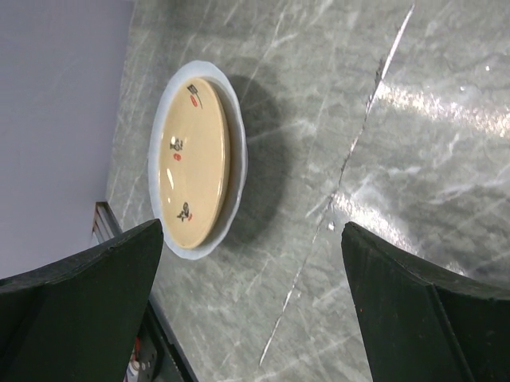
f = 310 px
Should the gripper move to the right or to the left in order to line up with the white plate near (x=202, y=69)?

Left.

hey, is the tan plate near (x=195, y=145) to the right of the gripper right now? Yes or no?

No.

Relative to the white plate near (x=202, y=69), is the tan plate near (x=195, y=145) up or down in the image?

Down.

